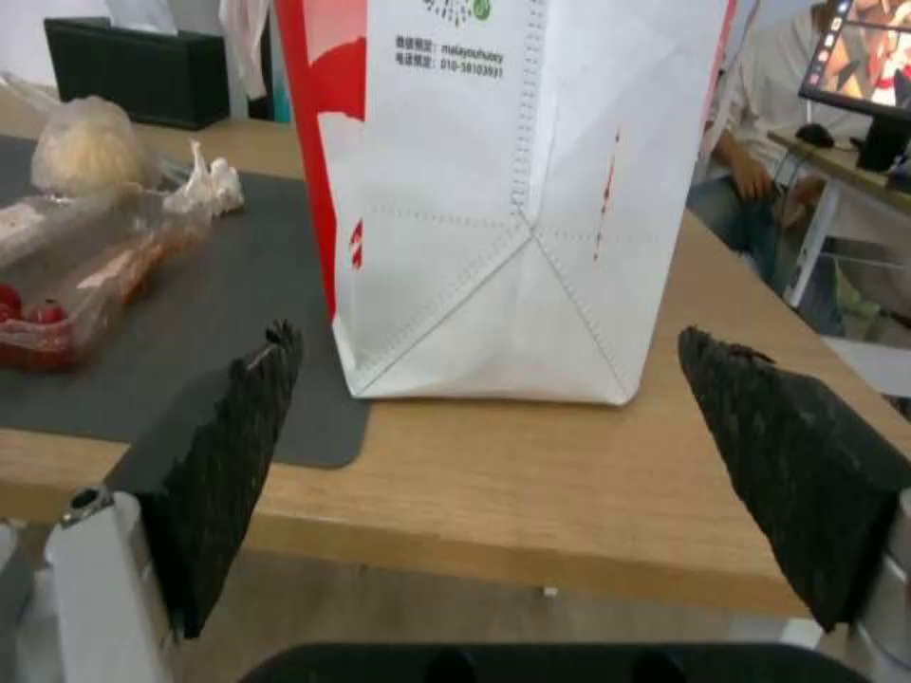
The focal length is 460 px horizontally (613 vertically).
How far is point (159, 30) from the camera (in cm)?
68.7
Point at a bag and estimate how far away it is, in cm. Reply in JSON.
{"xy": [492, 190], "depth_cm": 26.3}
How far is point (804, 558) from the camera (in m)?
0.086
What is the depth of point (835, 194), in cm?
108.9
